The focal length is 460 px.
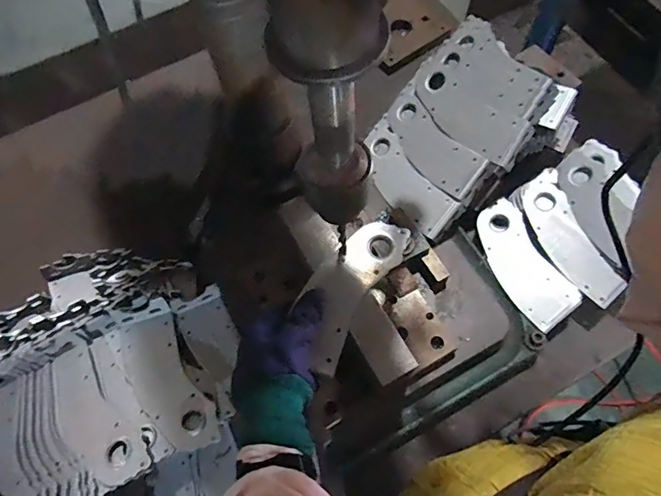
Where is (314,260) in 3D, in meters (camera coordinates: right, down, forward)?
(-0.017, 0.013, 0.486)

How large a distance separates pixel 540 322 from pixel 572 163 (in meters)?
0.229

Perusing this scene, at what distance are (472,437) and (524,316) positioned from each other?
0.165 meters

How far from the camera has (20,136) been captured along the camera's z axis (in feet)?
2.482

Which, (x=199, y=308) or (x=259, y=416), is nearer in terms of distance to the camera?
(x=259, y=416)

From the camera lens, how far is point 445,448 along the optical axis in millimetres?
577

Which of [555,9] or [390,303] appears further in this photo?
[555,9]

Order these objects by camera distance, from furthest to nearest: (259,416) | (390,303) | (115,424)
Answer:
(390,303)
(115,424)
(259,416)

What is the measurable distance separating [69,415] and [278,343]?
0.251m

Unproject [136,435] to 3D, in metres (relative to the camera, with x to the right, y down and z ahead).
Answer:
(-0.196, 0.189, 0.464)

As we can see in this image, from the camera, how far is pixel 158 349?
0.532 meters

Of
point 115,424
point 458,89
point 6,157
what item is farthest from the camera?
point 6,157

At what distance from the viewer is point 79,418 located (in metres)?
0.471

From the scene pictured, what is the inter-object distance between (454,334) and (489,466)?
189 mm

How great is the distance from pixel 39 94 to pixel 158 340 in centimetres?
103.1

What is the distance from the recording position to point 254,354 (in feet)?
1.300

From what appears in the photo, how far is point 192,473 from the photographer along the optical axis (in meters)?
0.565

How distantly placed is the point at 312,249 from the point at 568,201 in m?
0.372

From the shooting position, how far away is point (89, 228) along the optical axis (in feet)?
2.621

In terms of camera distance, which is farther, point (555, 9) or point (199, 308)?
point (555, 9)

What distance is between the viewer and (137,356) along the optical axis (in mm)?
527

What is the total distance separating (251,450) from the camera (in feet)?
1.196

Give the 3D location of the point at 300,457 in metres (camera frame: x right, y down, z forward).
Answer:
(-0.024, 0.169, 0.373)
